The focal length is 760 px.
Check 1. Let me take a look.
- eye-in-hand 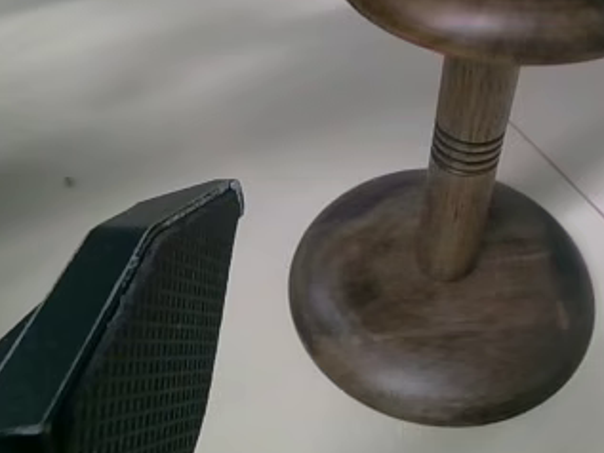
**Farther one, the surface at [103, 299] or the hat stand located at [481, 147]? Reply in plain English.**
That's the hat stand located at [481, 147].

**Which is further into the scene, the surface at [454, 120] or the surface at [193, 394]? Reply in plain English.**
the surface at [454, 120]

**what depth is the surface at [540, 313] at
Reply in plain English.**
Roughly 32.9 cm.

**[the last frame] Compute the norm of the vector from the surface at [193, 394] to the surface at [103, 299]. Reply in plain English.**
Straight line: 2.2 cm.

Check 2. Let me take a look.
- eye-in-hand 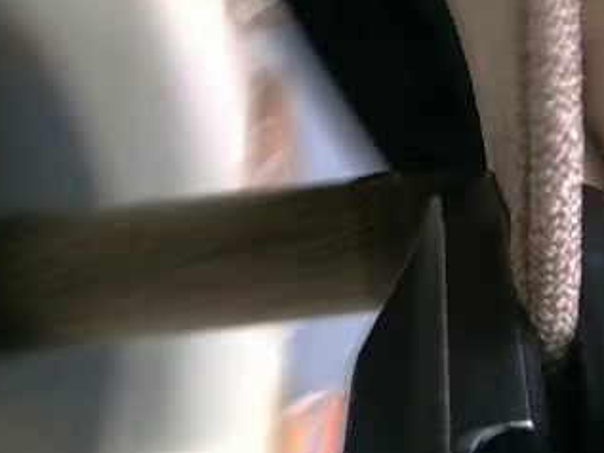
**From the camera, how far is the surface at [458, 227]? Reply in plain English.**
Around 7.0 cm.

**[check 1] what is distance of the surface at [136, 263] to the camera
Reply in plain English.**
7.4 cm, roughly.

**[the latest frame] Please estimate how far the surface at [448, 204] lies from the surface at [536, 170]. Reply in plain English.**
Roughly 1.0 cm in a straight line.

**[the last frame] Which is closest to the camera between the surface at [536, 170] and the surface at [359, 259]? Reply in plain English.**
The surface at [536, 170] is nearer.

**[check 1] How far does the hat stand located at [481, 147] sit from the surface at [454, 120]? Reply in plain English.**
Close to 1.9 cm.

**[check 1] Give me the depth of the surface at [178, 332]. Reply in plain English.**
Roughly 8.2 cm.

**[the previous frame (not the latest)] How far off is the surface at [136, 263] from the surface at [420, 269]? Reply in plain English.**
Around 28.3 cm, point to point.

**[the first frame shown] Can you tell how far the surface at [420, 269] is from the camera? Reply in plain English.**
About 34.7 cm from the camera.

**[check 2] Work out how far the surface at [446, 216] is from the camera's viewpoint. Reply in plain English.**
About 7.1 cm from the camera.

